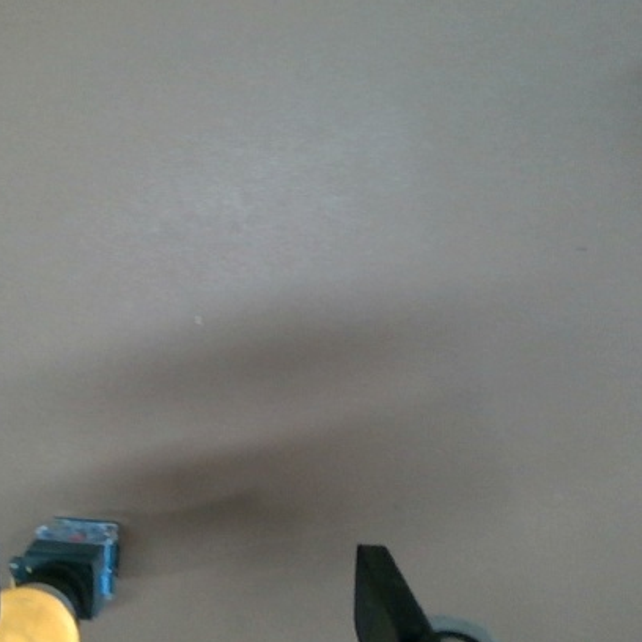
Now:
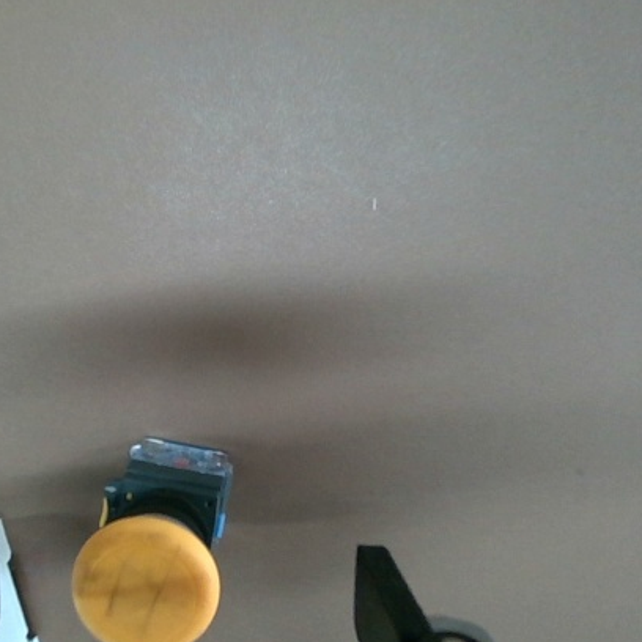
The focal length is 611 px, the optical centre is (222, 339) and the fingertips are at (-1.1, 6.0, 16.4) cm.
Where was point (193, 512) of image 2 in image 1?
[72, 579]
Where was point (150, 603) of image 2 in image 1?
out of view
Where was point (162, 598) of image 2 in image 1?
out of view
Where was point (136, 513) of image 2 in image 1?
[29, 582]
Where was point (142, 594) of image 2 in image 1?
out of view
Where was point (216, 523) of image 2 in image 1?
[96, 582]
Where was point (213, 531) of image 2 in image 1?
[93, 589]
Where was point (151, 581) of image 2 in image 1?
[26, 634]
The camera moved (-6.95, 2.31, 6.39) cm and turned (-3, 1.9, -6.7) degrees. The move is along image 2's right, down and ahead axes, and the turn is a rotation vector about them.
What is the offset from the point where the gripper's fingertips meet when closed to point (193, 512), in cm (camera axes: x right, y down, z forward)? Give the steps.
Match in image 1: (72, 579)
Lens distortion: small
Corrected for the turn = (72, 579) rotated by (3, -1.9, 6.7) degrees = (28, 525)
Disparity in x = 28 - 193 = -165 px
Pixels from centre = 28 - 222 = -194 px
Depth = (focal length * move right - pixels from centre * move ahead) / disparity = (611 * (-6.95) - (-194) * 6.39) / (-165) = (-4246.45 - (-1239.66)) / (-165) = -3006.79 / (-165) = 18.2 cm
Right of the camera = (x - centre x) * depth / focal length = (193 - 222) * 18.2 / 611 = -0.9 cm
Down from the camera = (y - centre y) * depth / focal length = (512 - 339) * 18.2 / 611 = 5.2 cm
From the fingertips = (right, down, depth) - fingertips = (-0.9, 5.2, 18.2) - (-1.1, 6.0, 16.4) = (0.2, -0.8, 1.8) cm
Between the fingers? no
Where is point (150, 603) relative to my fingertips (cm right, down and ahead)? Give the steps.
Match in image 1: out of view, so can't triangulate
Estimated depth: about 15.3 cm
Right of the camera = (x - centre x) * depth / focal length = (150 - 222) * 15.3 / 611 = -1.8 cm
Down from the camera = (y - centre y) * depth / focal length = (603 - 339) * 15.3 / 611 = 6.6 cm
From the fingertips = (right, down, depth) - fingertips = (-1.8, 6.6, 15.3) - (-1.1, 6.0, 16.4) = (-0.7, 0.6, -1.1) cm
Between the fingers? yes
